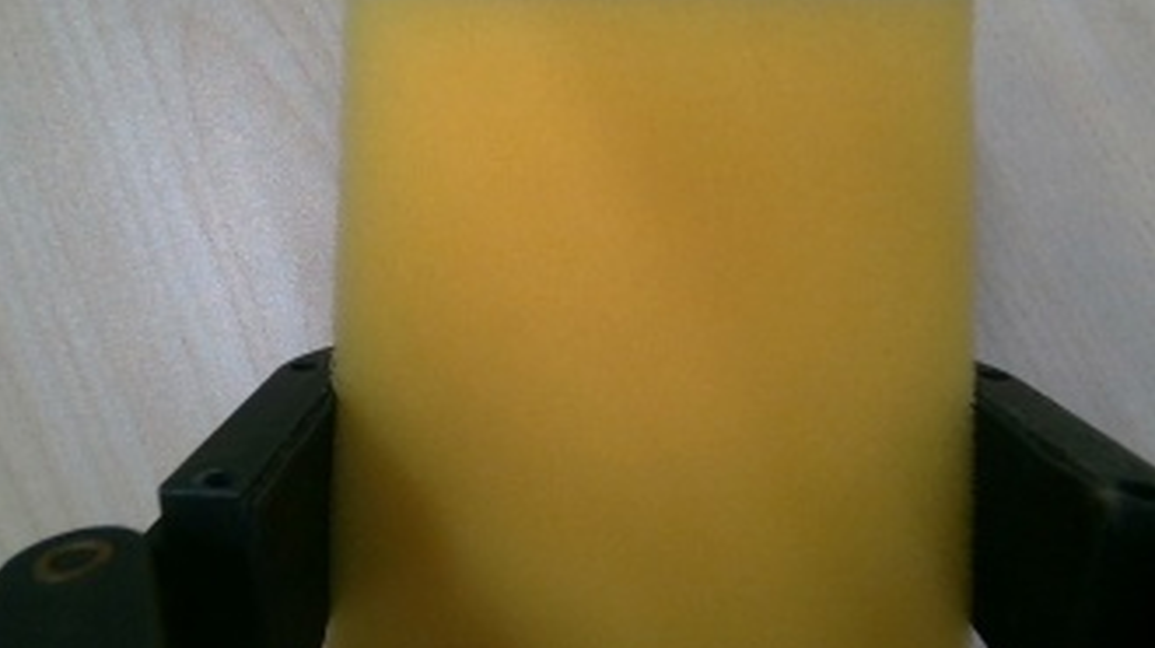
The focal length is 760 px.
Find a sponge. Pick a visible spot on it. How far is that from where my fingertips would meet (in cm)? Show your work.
Where the fingertips would meet: at (618, 376), depth ≈ 11.2 cm
Sponge: at (659, 295), depth ≈ 7.5 cm
Forward = object depth − fingertip depth = 7.5 − 11.2 = -3.7 cm
Right of the fingertips ≈ 0.1 cm
Down from the fingertips ≈ -1.0 cm
Distance = √(forward² + right² + down²) = √((-3.7)² + 0.1² + (-1.0)²) = 3.8 cm
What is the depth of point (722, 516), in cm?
7.6
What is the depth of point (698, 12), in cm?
7.5
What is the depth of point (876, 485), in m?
0.077
